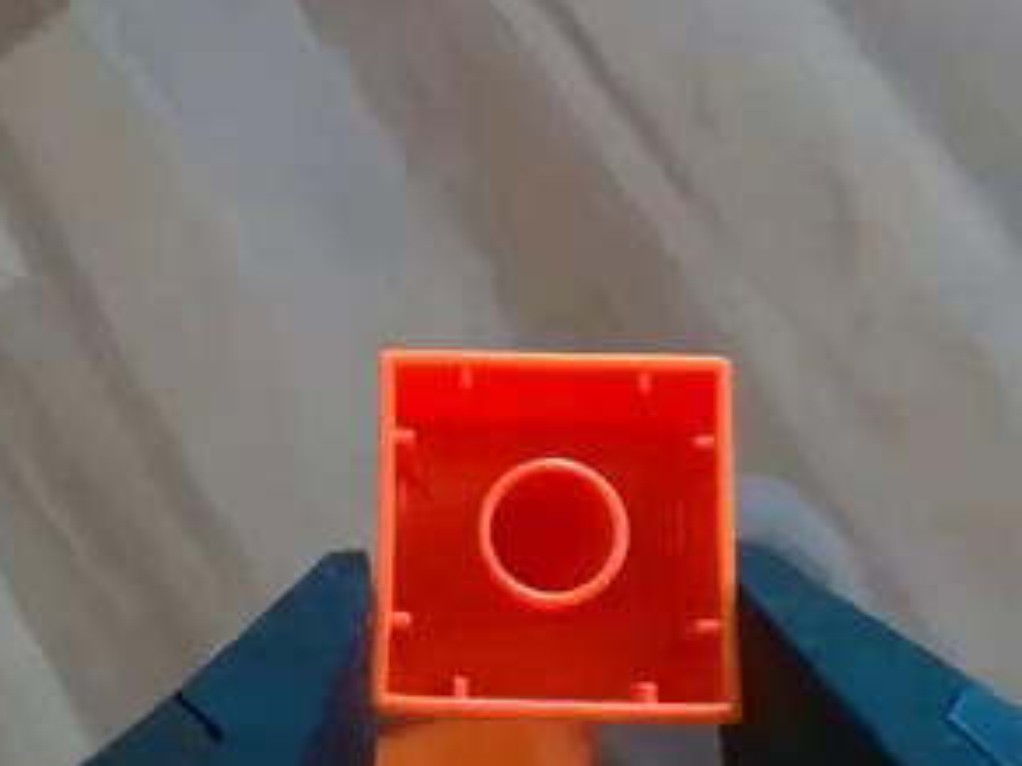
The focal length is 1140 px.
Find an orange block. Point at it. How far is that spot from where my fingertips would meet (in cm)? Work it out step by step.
Where the fingertips would meet: pixel (541, 601), depth ≈ 10.9 cm
Orange block: pixel (558, 452), depth ≈ 10.3 cm
Ahead = object depth - fingertip depth = 10.3 - 10.9 = -0.6 cm
Right of the fingertips ≈ 0.1 cm
Down from the fingertips ≈ -1.4 cm
Total distance = √(ahead² + right² + down²) = √((-0.6)² + 0.1² + (-1.4)²) = 1.5 cm
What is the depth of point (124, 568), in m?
0.260
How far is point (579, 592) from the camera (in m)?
0.098
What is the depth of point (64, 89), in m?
0.274
